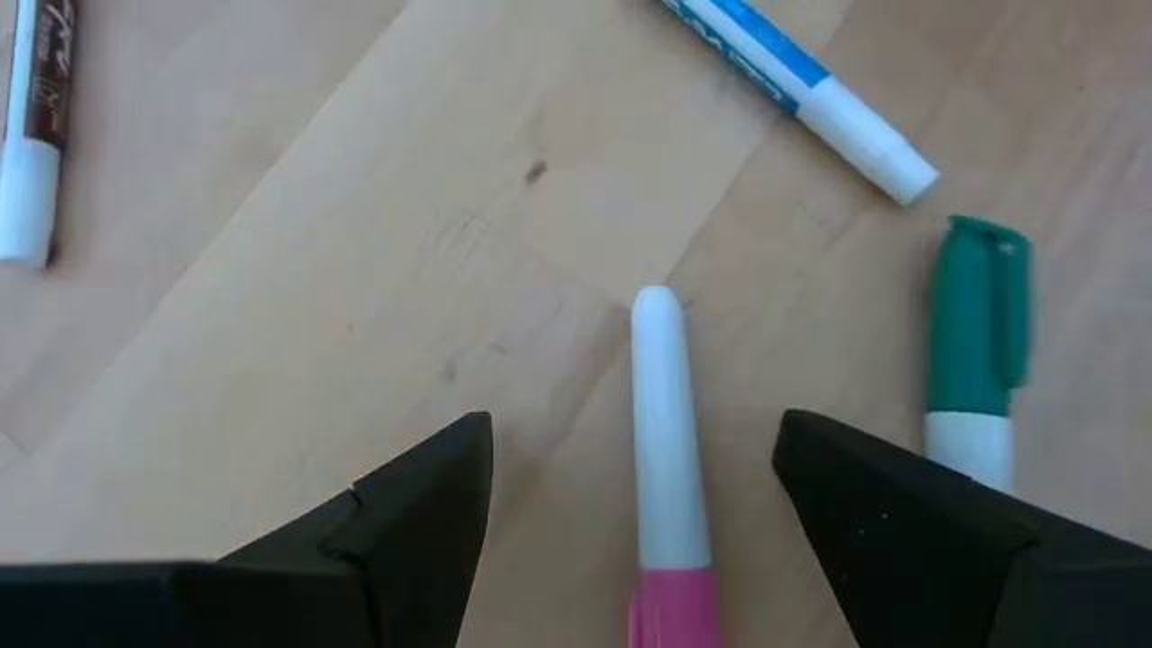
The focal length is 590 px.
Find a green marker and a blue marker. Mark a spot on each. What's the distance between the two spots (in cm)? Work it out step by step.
Green marker: pixel (976, 351), depth ≈ 8.3 cm
Blue marker: pixel (791, 81), depth ≈ 9.3 cm
Gap across the image ≈ 4.9 cm
Depth gap = 9.3 − 8.3 = 1.0 cm
Total distance = √(gap across the image² + depth gap²) = √(4.9² + 1.0²) = 5.0 cm
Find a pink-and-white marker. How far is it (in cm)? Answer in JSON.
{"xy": [665, 449], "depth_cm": 8.7}
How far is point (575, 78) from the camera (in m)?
0.102
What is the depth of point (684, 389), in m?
0.089
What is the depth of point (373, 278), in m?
0.101
